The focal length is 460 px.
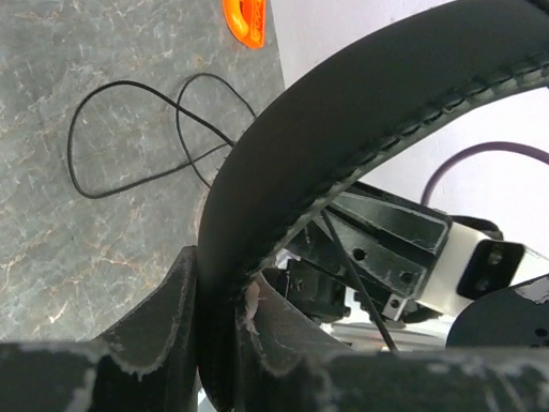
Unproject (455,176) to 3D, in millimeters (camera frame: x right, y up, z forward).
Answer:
(290, 49, 788)

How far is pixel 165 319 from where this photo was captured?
80 millimetres

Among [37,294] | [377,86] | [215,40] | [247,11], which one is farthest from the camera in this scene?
[247,11]

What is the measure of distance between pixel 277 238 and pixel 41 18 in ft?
1.270

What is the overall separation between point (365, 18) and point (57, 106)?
0.548m

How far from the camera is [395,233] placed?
0.305 m

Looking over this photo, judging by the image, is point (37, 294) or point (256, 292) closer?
point (256, 292)

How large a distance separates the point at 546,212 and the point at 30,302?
0.729m

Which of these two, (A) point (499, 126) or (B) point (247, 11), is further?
(A) point (499, 126)

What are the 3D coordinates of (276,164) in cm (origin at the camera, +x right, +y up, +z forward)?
(0.0, 0.8, 8.7)

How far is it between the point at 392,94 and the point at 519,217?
0.778 meters

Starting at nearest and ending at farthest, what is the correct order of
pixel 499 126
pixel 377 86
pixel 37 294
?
1. pixel 377 86
2. pixel 37 294
3. pixel 499 126

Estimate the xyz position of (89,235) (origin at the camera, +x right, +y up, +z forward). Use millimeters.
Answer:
(-174, -28, 418)

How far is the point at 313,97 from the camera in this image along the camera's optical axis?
8.8cm

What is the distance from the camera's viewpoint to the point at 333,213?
302 mm

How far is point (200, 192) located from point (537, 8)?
51.7 centimetres

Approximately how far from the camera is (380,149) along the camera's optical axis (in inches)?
3.10

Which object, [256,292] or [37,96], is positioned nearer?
[256,292]

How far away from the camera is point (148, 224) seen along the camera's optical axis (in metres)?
0.491

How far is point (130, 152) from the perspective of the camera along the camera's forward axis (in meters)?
0.467

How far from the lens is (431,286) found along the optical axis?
1.025ft

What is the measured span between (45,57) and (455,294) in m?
0.369

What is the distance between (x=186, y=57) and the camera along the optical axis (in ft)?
1.841
